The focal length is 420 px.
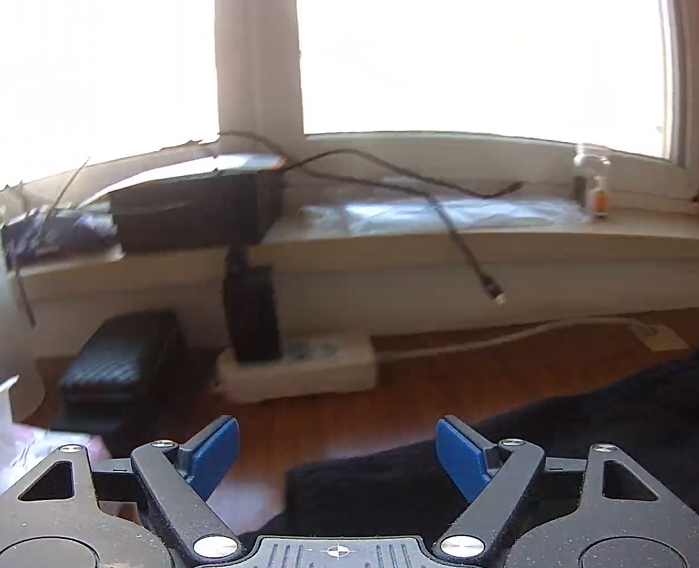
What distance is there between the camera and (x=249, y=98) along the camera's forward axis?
431mm

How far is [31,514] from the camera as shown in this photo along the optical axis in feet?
0.171

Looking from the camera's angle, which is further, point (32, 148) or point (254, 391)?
point (32, 148)

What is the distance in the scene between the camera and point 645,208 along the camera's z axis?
1.722ft

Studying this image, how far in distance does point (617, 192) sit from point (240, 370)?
0.550m

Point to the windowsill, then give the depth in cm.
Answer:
(554, 241), 37.2 cm

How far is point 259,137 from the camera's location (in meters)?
0.435

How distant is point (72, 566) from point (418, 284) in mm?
388

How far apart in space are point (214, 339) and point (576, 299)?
0.403 meters

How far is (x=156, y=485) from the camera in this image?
73mm

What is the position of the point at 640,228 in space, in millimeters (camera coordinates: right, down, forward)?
(340, -72, 407)

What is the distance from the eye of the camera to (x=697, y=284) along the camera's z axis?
46.9cm

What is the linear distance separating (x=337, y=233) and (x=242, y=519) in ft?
0.744

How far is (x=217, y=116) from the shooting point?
1.436 ft

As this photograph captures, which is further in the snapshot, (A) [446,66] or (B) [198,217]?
(A) [446,66]

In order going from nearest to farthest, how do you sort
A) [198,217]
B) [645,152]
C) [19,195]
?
[198,217] → [19,195] → [645,152]

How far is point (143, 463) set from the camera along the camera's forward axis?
0.264 feet

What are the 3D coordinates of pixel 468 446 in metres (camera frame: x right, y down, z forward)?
(0.033, 0.043, 0.105)
